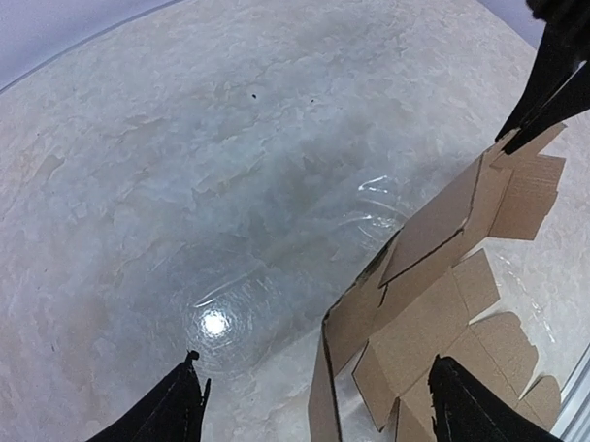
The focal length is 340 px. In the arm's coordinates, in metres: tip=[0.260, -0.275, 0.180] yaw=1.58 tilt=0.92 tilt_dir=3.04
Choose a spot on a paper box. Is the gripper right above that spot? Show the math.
Paper box: at (406, 311)
Where the gripper would land: (283, 370)
Error right in the image ≈ 0.101 m
Error up in the image ≈ 0.045 m
Image right, in the arm's axes = (cos(yaw), sin(yaw)) = (cos(1.58), sin(1.58)) = (-0.009, 1.000)
Image up, in the arm's axes = (-sin(yaw), cos(yaw)) = (-1.000, -0.009)
Move = error right · image right + error up · image up = 0.101 · (-0.009, 1.000) + 0.045 · (-1.000, -0.009) = (-0.046, 0.101) m
New position = tip + move = (0.260, -0.275) + (-0.046, 0.101) = (0.214, -0.174) m
Distance to move = √((-0.046)² + 0.101²) = 0.111 m
Lined up (within 0.02 m)? 0.111 ≥ 0.02, so no
